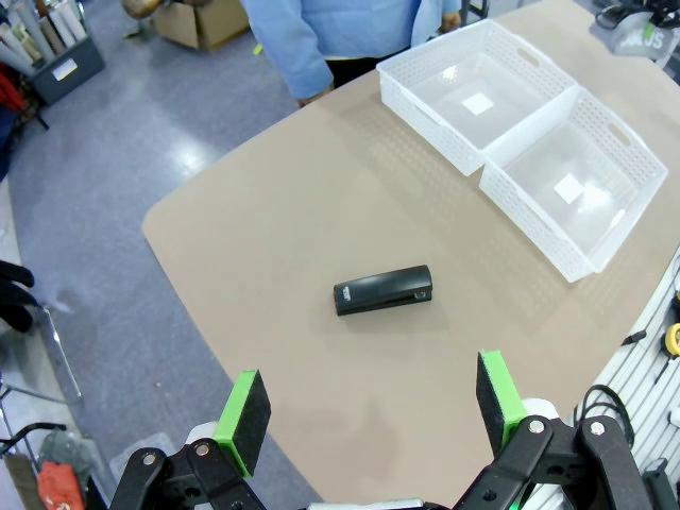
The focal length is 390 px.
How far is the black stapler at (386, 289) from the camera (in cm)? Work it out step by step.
Real size ≈ 11.2 cm
Edge pixels: (335, 300), (431, 281)
Apparent size = √((431 - 335)² + (300 - 281)²) = 98 px
Depth = focal length × real size / apparent size = 390 × 11.2 / 98 = 44.6 cm
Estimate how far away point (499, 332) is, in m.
0.46
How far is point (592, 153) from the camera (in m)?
0.56
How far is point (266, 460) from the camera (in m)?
1.19
